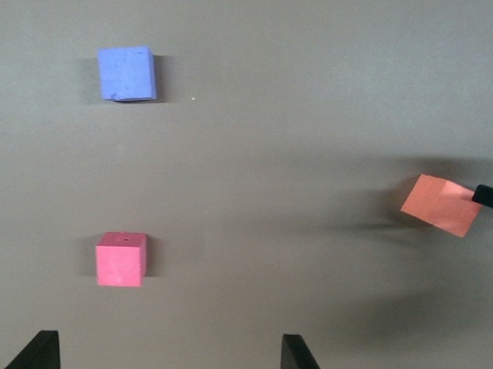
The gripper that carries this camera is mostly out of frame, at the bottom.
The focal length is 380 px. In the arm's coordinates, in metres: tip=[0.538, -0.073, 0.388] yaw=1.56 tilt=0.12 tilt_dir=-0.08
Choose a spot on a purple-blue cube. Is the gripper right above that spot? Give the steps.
Purple-blue cube: at (125, 73)
Spot straight below the gripper: (189, 198)
Error right in the picture ≈ -0.073 m
Error up in the picture ≈ 0.166 m
Picture right, in the arm's axes = (cos(yaw), sin(yaw)) = (cos(1.56), sin(1.56)) = (0.011, 1.000)
Picture up, in the arm's axes = (-sin(yaw), cos(yaw)) = (-1.000, 0.011)
Move = error right × picture right + error up × picture up = -0.073 × (0.011, 1.000) + 0.166 × (-1.000, 0.011) = (-0.167, -0.071) m
New position = tip + move = (0.538, -0.073) + (-0.167, -0.071) = (0.371, -0.144) m
Length of the move = √((-0.167)² + (-0.071)²) = 0.181 m
Lined up (within 0.02 m)? 0.181 ≥ 0.02, so no
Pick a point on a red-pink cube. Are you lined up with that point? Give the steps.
Red-pink cube: at (121, 259)
Spot straight below the gripper: (189, 198)
Error right in the picture ≈ -0.094 m
Error up in the picture ≈ -0.074 m
Picture right, in the arm's axes = (cos(yaw), sin(yaw)) = (cos(1.56), sin(1.56)) = (0.011, 1.000)
Picture up, in the arm's axes = (-sin(yaw), cos(yaw)) = (-1.000, 0.011)
Move = error right × picture right + error up × picture up = -0.094 × (0.011, 1.000) + (-0.074) × (-1.000, 0.011) = (0.073, -0.095) m
New position = tip + move = (0.538, -0.073) + (0.073, -0.095) = (0.611, -0.168) m
Length of the move = √(0.073² + (-0.095)²) = 0.120 m
Lined up (within 0.02 m)? 0.120 ≥ 0.02, so no
